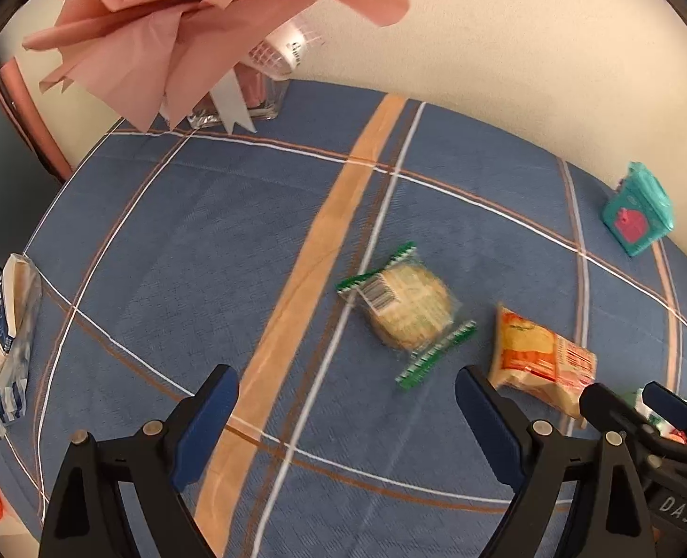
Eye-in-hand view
I'd like the distance from the camera to point x=475, y=111. I need it in cm.
31.5
Is point x=229, y=283 more distant from the camera than 40 centimeters? Answer yes or no.
No.
Estimate the true distance between point x=104, y=309 and point x=475, y=111. I need it in cm.
47.8
What is the distance between the camera and point x=133, y=210? I need it in cm.
22.4
distance from camera to point x=288, y=487? I need it in cm.
13.9
